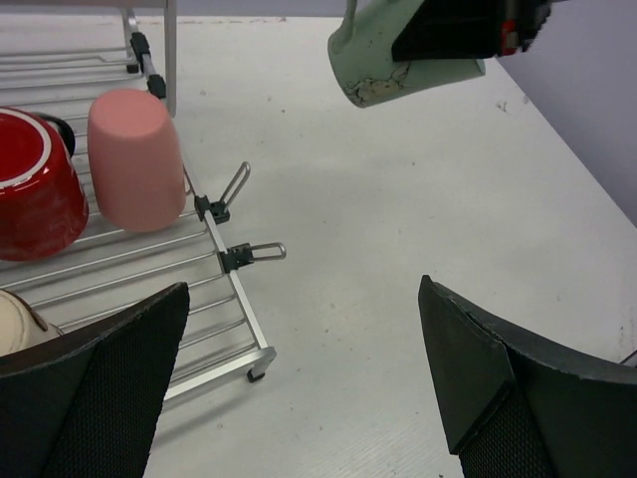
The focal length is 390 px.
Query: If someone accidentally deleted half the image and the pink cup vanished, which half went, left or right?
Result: left
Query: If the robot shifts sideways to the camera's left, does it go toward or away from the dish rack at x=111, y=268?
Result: toward
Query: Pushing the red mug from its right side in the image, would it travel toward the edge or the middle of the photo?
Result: the edge
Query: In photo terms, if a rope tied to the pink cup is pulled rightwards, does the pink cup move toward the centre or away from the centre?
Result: toward the centre
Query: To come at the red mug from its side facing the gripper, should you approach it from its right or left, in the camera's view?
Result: right
